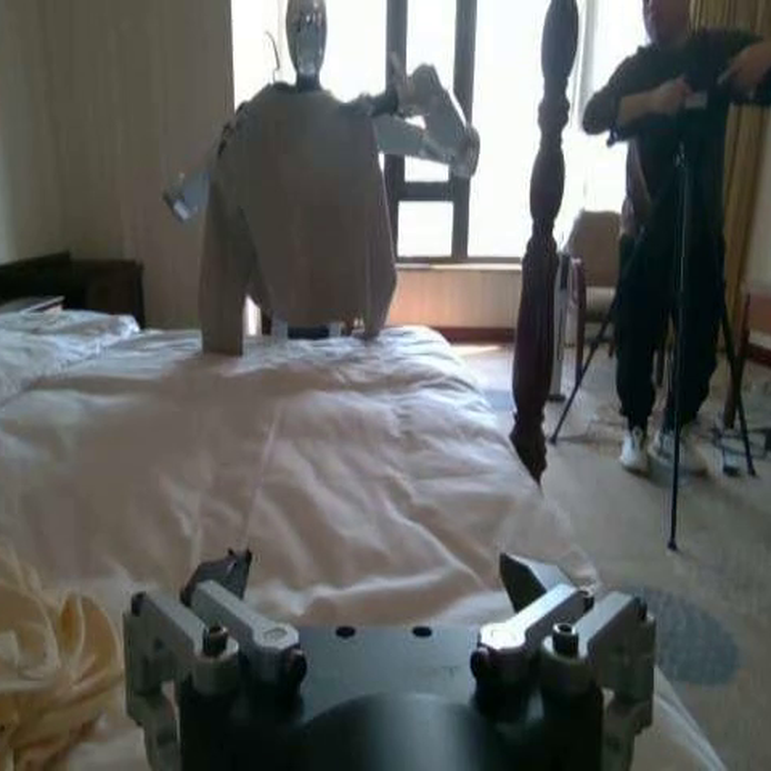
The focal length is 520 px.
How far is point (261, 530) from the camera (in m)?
0.663
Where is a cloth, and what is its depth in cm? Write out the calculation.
Pixel: (297, 236)
Endpoints: (208, 220), (387, 220)
Apparent size = 387 − 208 = 179 px
Physical size ≈ 49.8 cm
Depth = focal length × physical size ÷ apparent size = 520 × 49.8 ÷ 179 = 144.7 cm
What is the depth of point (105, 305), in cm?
288.1
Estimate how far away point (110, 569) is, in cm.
60.6
